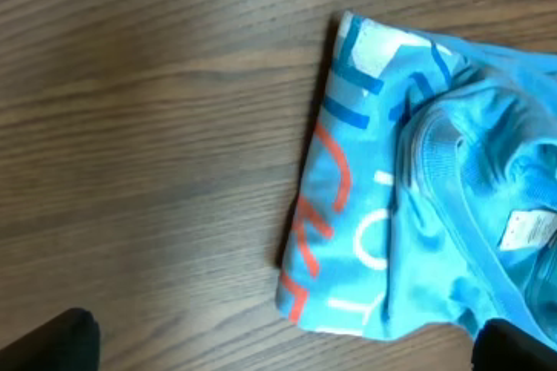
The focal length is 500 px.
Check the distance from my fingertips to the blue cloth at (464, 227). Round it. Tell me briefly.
Approximately 21 cm.
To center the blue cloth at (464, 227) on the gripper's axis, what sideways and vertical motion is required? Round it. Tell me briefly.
You'd move 10 cm right and 9 cm down.
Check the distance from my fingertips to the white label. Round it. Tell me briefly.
Approximately 26 cm.
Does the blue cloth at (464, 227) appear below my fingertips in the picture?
No.
